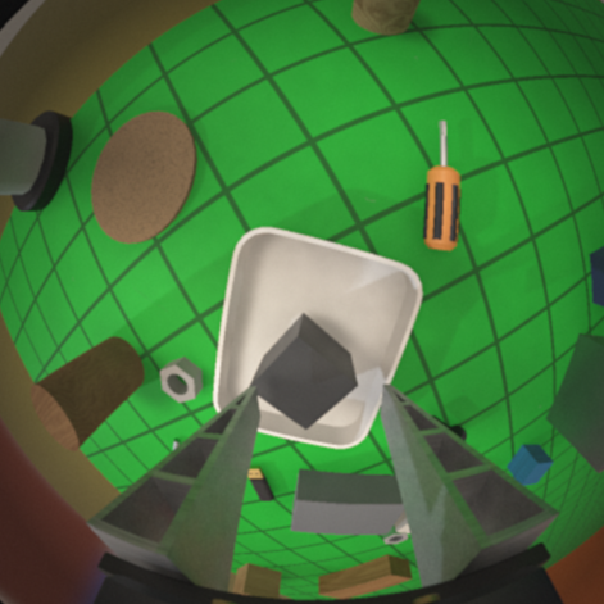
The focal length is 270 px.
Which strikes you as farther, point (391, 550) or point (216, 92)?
point (391, 550)

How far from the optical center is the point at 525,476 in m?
0.148

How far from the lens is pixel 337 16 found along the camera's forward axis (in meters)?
0.105

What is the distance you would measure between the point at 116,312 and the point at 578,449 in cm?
38.4

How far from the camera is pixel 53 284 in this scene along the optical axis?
0.542 ft

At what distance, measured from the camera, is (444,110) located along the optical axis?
11.8cm

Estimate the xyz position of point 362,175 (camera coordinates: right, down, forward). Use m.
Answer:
(0.032, -0.070, 0.134)

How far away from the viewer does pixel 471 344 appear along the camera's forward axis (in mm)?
151

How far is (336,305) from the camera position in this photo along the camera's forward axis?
0.488ft

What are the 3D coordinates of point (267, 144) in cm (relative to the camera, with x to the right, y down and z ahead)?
(-2.1, -8.9, 13.3)

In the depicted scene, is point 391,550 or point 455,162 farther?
point 391,550

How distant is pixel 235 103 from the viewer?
127 mm

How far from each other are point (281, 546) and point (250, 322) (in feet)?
0.944

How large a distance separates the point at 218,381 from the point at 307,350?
62mm

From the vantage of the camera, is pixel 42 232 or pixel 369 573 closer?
pixel 42 232

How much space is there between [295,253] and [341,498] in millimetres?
172

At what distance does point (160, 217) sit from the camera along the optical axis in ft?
0.469
